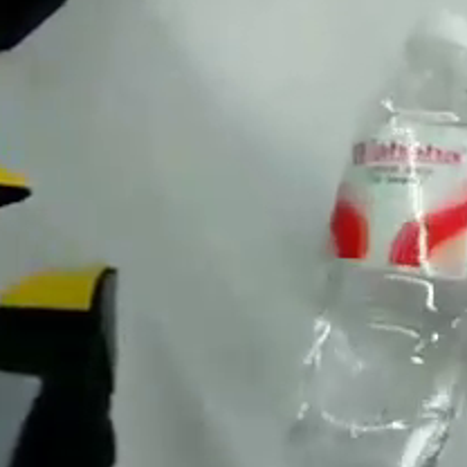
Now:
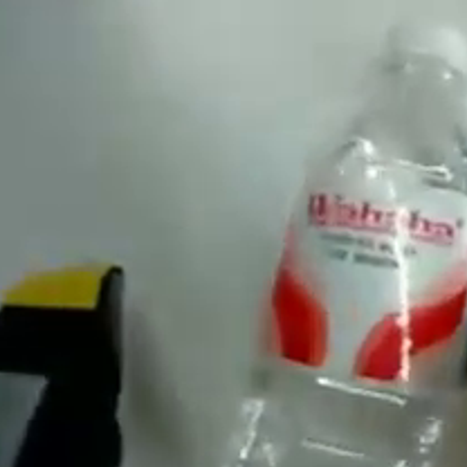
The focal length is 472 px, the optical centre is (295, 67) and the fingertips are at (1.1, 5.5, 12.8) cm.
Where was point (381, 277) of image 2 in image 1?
[407, 190]
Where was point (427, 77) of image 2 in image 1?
[439, 56]
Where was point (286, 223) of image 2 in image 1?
[336, 185]
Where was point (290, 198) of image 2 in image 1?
[338, 167]
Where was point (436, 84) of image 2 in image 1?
[443, 60]
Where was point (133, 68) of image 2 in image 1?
[199, 85]
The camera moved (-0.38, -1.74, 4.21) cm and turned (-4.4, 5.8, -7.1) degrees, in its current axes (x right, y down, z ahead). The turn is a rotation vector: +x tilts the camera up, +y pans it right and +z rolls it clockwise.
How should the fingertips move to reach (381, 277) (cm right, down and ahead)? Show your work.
Same point in image 1: (407, 190)
Lens distortion: too large to triangulate
Depth ≈ 9.4 cm
Right of the camera ≈ 1.9 cm
Down from the camera ≈ 4.6 cm
From the fingertips = (right, down, depth) − fingertips = (1.9, 4.6, 9.4) − (1.1, 5.5, 12.8) = (0.8, -0.9, -3.4) cm
Between the fingers? maybe
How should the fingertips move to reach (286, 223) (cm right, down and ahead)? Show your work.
Same point in image 1: (336, 185)
Lens distortion: small
Corrected for the turn = (336, 185) rotated by (4.4, -5.8, 7.1) degrees = (276, 148)
Parallax in y = 148 − 223 = -75 px
Pixels from centre = 148 − 67 = 81 px
Depth = (focal length × move down − pixels from centre × move ahead) / parallax = (472 × (-1.74) − 81 × 4.21) / (-75) = (-821.28 − 341.01) / (-75) = -1162.29 / (-75) = 15.5 cm
Right of the camera ≈ -0.3 cm
Down from the camera ≈ 5.3 cm
From the fingertips = (right, down, depth) − fingertips = (-0.3, 5.3, 15.5) − (1.1, 5.5, 12.8) = (-1.4, -0.2, 2.7) cm
Between the fingers? no
